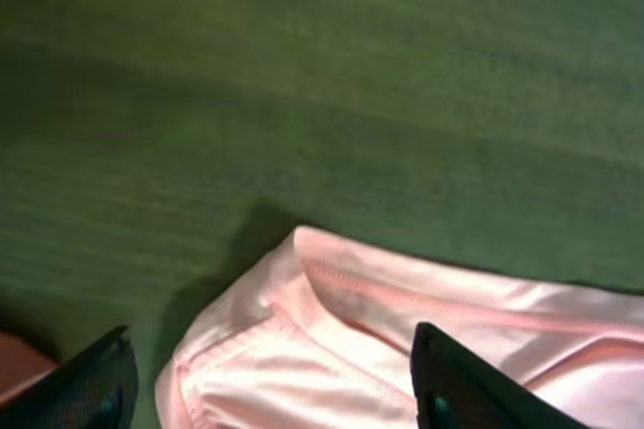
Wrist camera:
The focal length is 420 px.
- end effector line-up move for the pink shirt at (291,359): 0.7cm right and 6.5cm down
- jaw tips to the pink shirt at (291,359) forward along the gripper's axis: 5.7cm
